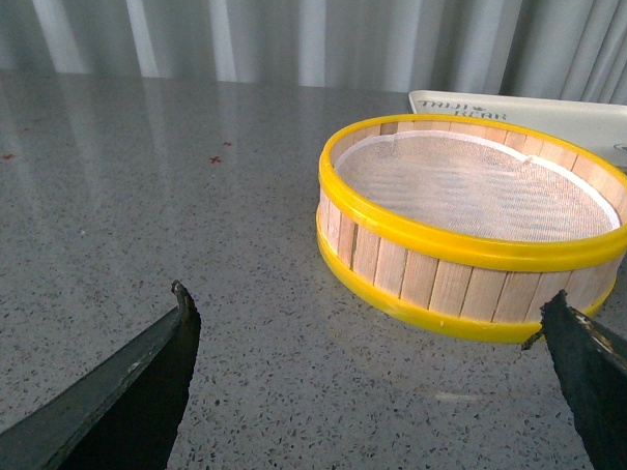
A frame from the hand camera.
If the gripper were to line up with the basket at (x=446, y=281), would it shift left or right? right
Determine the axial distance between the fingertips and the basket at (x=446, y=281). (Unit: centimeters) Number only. 10.2
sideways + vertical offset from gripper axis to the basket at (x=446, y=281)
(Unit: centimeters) right: 5.3 / down: 6.7
